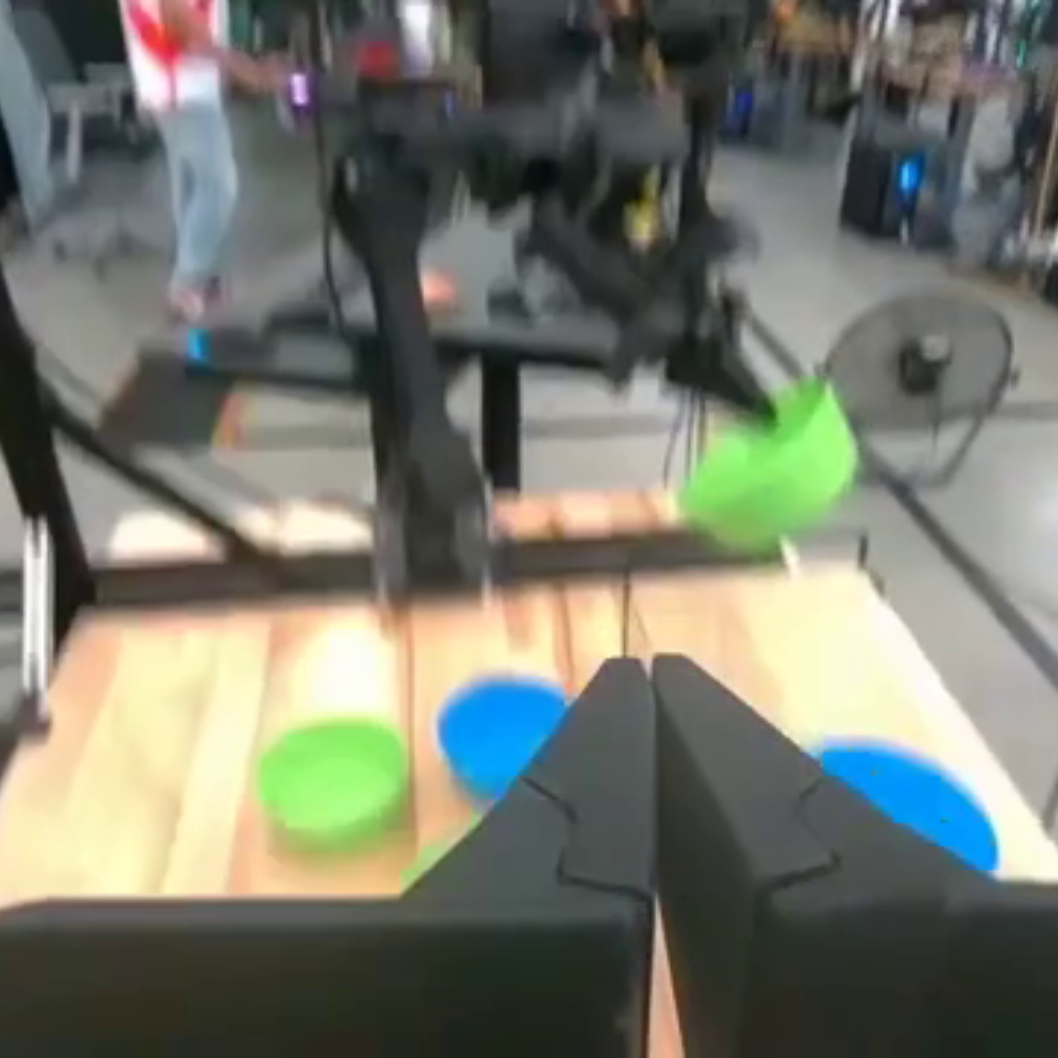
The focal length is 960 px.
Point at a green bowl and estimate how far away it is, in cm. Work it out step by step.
Location: (777, 471)
Endpoints: (696, 529), (848, 423)
Span in pixels = √((848 - 696)² + (529 - 423)²) = 185 px
Actual span ≈ 10.9 cm
Distance = focal length × actual span / span in pixels = 960 × 10.9 / 185 = 56.6 cm
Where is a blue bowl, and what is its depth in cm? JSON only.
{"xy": [906, 789], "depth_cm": 54.0}
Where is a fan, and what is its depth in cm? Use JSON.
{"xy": [921, 365], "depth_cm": 288.7}
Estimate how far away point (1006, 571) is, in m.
2.557
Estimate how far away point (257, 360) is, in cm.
134.9
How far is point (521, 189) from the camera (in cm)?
64.0
